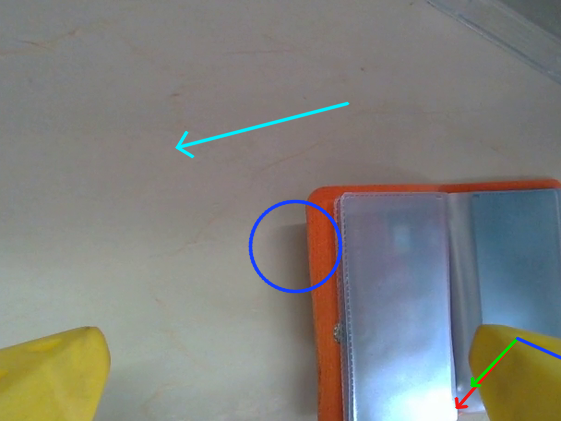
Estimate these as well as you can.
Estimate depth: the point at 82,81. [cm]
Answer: 13.3
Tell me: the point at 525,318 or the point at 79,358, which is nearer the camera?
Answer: point at 79,358
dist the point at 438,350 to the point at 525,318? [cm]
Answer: 5.6
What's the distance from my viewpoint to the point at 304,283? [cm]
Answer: 15.0
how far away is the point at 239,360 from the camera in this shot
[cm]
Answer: 14.2
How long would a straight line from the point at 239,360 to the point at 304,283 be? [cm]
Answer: 4.0
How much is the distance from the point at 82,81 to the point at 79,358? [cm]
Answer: 10.0
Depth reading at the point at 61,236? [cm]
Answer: 13.0
